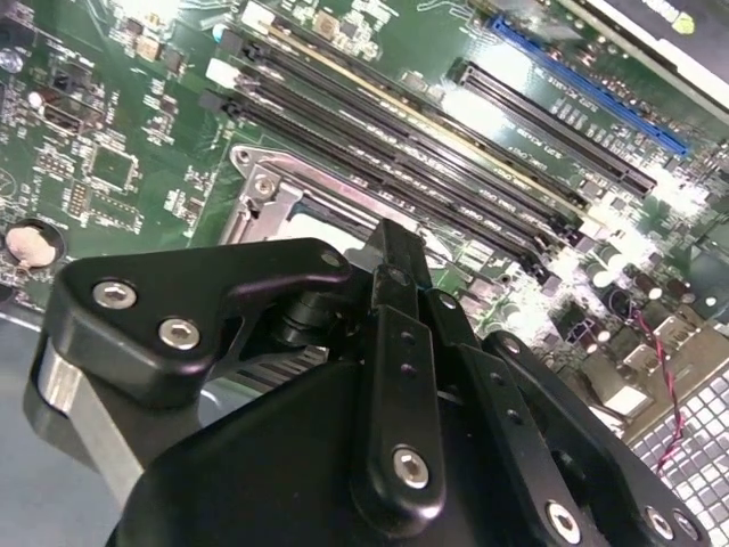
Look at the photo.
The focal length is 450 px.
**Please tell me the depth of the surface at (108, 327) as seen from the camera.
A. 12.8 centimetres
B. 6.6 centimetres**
B

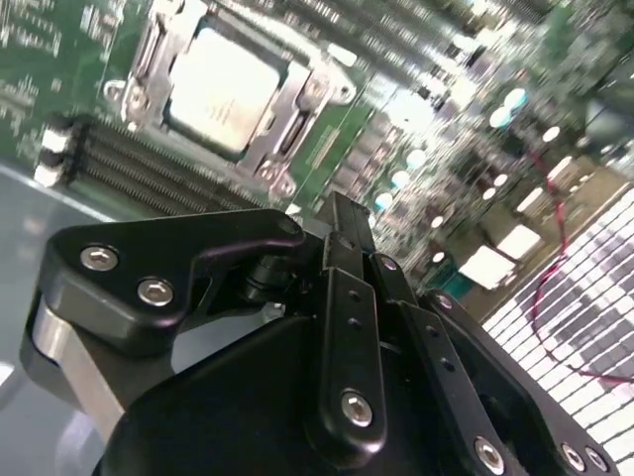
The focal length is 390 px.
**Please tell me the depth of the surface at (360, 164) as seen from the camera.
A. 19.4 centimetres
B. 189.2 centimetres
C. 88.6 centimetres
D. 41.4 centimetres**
A

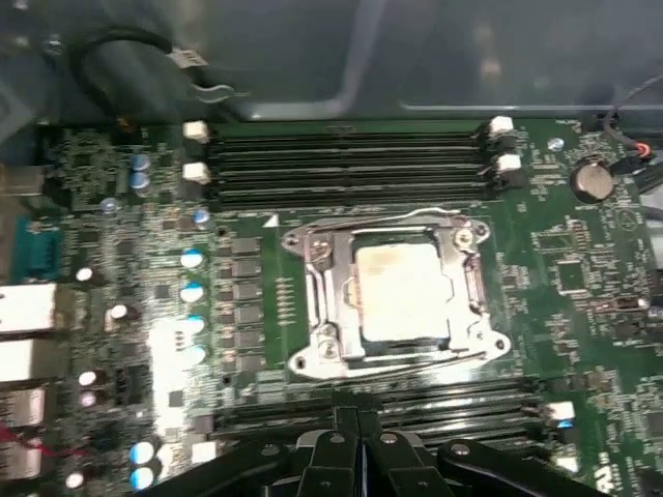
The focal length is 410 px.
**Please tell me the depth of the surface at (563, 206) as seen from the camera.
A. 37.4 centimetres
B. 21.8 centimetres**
B

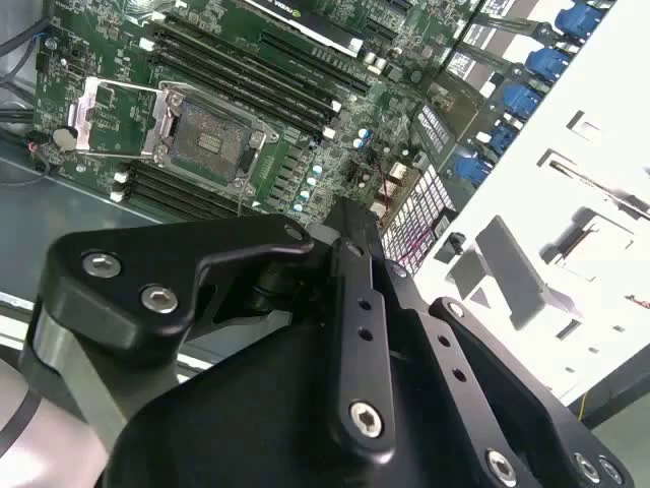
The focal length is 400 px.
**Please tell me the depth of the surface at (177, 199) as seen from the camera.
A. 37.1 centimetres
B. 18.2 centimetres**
A

